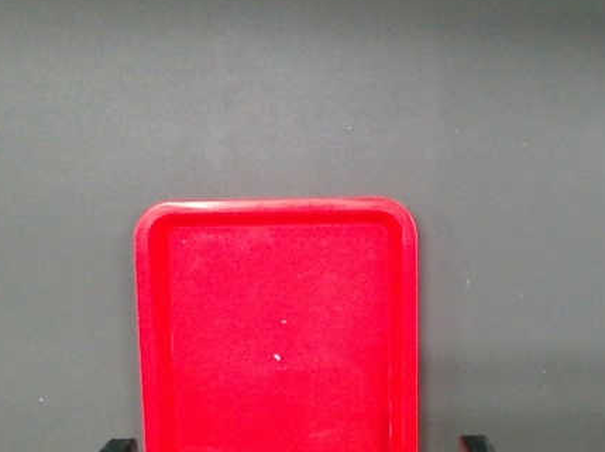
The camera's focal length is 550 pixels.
Point (329,440) sits 53.7 cm from the camera.
Along the camera's viewing axis, point (358,434) is 53.4 cm out.
The camera is separated from point (320,383) by 53.7 cm.
The z-distance from the camera to point (148,286) is 52.7 cm.
In camera coordinates, point (278,252) has a depth of 53.7 cm.
The range from the camera to point (387,324) is 52.9 cm.
From where the picture was taken, point (365,345) is about 53.1 cm away.
